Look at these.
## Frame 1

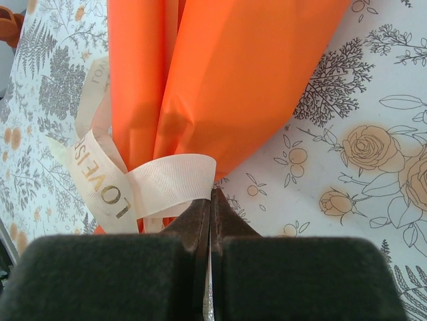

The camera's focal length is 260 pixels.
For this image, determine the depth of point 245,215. 0.200m.
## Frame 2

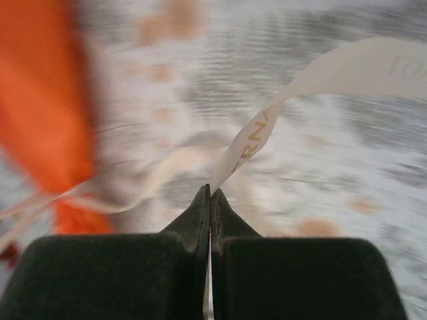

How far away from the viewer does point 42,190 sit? 0.318m.
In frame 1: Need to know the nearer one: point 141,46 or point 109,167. Point 109,167.
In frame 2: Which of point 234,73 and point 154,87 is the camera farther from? Point 154,87.
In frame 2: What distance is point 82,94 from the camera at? 0.277m.
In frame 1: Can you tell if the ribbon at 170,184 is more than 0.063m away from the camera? Yes.
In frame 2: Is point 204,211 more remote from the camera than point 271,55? No.
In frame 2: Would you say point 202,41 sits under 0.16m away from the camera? No.
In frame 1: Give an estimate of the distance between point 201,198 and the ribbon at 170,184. 0.018m.
